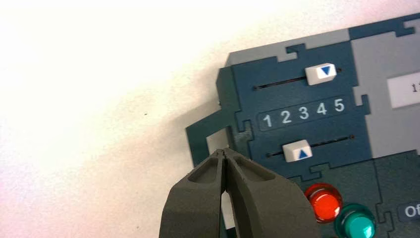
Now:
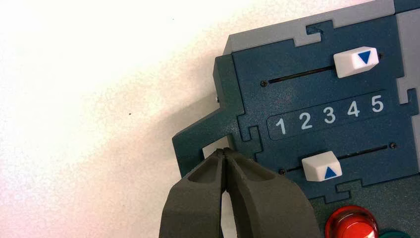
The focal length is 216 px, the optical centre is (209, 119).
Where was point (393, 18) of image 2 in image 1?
[349, 43]
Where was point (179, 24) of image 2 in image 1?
[188, 42]
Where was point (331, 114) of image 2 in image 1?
[305, 112]
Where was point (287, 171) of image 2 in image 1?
[272, 155]
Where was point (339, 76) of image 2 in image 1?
[309, 84]
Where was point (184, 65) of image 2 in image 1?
[192, 75]
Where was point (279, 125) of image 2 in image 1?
[266, 120]
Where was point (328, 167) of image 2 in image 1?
[301, 150]
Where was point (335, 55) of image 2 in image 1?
[305, 68]
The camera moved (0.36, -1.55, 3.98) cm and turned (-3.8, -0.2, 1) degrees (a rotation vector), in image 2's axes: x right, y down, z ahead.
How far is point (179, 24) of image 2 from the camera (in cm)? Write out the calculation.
In image 1: (188, 42)
Lens distortion: small
Without the rotation = (188, 42) rotated by (3.8, 0.2, -1) degrees = (187, 26)
Disparity in x = 187 - 179 = 8 px, too small to triangulate
Depth ≈ 19.0 cm
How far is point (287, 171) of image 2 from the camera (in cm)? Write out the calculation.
In image 1: (272, 155)
Lens distortion: small
Without the rotation = (272, 155) rotated by (3.8, 0.2, -1) degrees = (273, 139)
Disparity in y = 139 - 171 = -32 px
Pixels from centre = 139 - 119 = 20 px
Depth = (focal length × move down - pixels from centre × move ahead) / disparity = (216 × (-1.55) - 20 × 3.98) / (-32) = (-334.8 - 79.6) / (-32) = -414.4 / (-32) = 12.9 cm
